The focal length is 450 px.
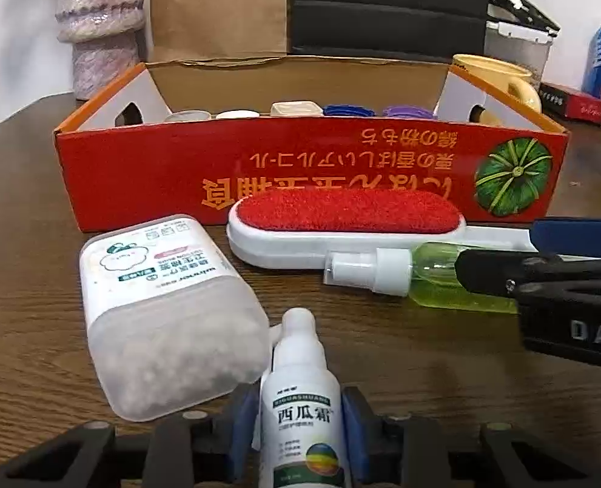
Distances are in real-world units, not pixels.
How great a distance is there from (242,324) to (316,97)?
13.67 inches

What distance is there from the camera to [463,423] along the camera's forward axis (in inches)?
6.22

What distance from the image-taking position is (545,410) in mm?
161

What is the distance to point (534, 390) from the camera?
170 millimetres

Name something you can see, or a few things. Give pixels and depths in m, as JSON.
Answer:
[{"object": "small white spray bottle", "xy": [305, 427], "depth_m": 0.120}, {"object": "green bottle", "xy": [449, 276], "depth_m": 0.196}]

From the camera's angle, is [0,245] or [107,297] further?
[0,245]

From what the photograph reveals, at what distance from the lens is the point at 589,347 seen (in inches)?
3.93

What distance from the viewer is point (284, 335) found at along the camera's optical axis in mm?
171

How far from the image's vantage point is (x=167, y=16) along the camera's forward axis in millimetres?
575

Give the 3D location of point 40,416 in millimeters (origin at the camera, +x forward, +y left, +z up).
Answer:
(154, 107, -68)

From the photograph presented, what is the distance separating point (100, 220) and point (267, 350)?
6.32 inches

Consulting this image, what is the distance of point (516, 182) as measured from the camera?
0.898ft

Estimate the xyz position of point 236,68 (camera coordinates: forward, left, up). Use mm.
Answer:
(434, 64, 179)

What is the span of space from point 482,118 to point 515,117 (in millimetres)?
56

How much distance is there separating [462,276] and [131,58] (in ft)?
1.93

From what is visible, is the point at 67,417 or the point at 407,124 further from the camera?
the point at 407,124

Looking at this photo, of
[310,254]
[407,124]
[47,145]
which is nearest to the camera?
[310,254]

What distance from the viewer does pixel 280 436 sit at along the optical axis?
120 millimetres
